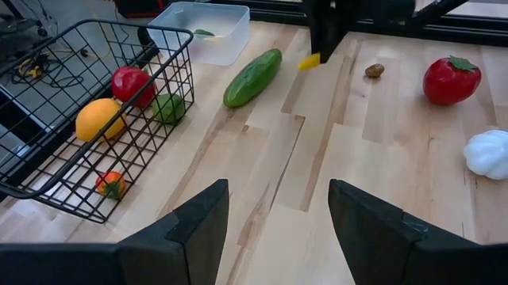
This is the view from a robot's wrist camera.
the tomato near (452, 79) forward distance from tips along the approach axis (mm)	272
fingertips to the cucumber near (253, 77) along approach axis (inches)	13.7
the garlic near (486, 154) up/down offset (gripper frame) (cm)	down 5.8
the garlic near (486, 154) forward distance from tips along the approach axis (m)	0.184
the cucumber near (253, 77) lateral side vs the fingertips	left
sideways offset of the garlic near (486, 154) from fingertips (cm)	right 26.2
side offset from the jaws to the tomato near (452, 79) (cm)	right 26.5
